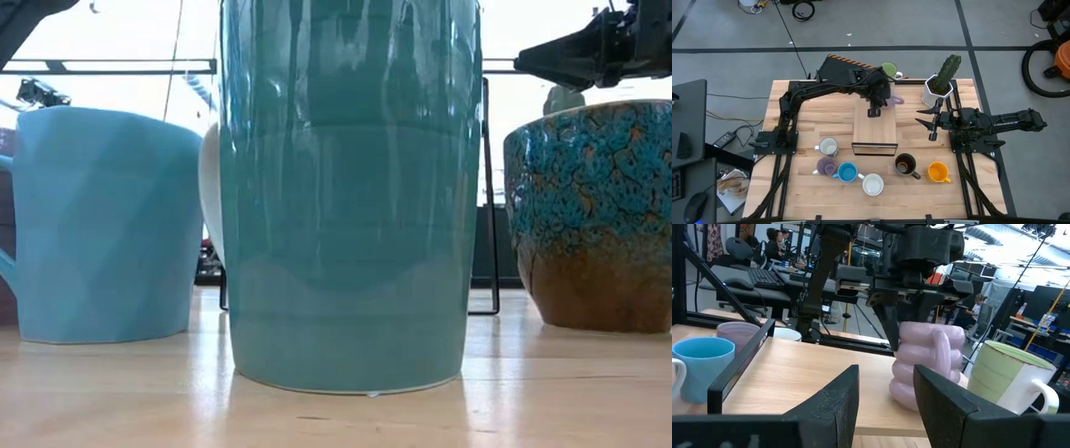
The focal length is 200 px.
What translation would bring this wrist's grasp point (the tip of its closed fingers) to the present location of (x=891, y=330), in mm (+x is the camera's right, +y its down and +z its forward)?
(19, -27, 157)

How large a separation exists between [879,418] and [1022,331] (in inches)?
144.46

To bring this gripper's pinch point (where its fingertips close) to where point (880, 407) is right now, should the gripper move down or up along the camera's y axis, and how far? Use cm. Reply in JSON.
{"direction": "down", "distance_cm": 7.5}

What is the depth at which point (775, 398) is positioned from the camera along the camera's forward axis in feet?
0.749

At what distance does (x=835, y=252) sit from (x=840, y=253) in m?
0.013

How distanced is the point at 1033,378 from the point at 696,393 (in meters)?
0.504

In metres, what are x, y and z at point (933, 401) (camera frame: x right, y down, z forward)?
(0.026, 0.026, 0.080)

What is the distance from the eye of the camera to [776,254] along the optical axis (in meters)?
3.128

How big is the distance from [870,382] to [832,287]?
0.923 metres

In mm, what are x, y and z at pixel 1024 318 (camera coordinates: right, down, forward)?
(2227, -266, 2866)

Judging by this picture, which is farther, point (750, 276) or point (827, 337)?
point (750, 276)

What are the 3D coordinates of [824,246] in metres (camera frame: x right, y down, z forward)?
(-0.119, -0.237, 0.529)

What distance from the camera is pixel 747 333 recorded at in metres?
0.476

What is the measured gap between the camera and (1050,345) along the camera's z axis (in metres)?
2.305

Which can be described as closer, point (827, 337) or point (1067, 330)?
point (827, 337)

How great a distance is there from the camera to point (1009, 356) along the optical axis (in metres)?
0.235

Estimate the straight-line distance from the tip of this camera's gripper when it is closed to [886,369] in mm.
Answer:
264

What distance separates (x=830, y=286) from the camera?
1.145 meters

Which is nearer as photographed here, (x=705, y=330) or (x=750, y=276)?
(x=705, y=330)

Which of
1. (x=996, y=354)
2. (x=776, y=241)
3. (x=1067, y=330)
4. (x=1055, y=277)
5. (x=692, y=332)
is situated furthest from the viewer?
(x=1055, y=277)

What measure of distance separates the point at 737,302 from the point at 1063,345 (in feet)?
9.877

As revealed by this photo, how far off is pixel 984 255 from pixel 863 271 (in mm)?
5040

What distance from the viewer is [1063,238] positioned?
369.6 centimetres

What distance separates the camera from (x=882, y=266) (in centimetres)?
27.5

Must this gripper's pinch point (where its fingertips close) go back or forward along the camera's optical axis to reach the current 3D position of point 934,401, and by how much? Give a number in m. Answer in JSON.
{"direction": "back", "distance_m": 0.030}

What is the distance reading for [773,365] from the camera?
28.4 centimetres

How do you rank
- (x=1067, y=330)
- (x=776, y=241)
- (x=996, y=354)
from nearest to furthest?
1. (x=996, y=354)
2. (x=1067, y=330)
3. (x=776, y=241)
